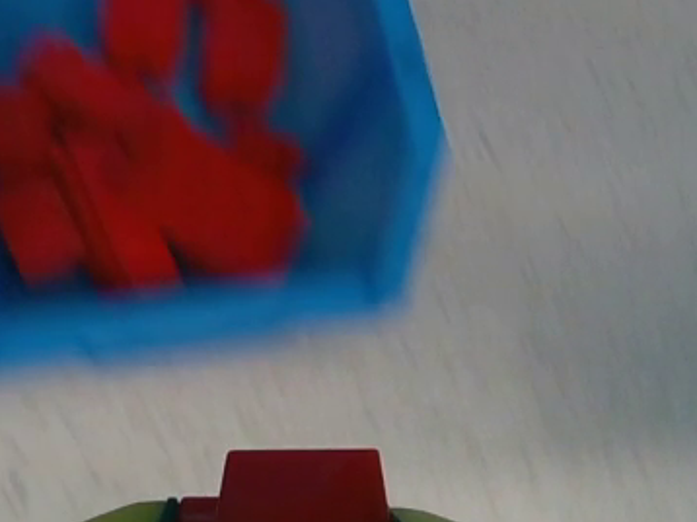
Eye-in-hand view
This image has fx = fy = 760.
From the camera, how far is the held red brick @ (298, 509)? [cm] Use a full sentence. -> The camera sees the held red brick @ (298, 509) at a depth of 9.3 cm.
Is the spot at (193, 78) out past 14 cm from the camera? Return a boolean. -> true
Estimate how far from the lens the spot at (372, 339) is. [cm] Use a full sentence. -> In this image, the depth of the spot at (372, 339) is roughly 32.3 cm.
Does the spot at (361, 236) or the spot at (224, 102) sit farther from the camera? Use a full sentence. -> Out of the spot at (361, 236) and the spot at (224, 102), the one further from the camera is the spot at (224, 102).
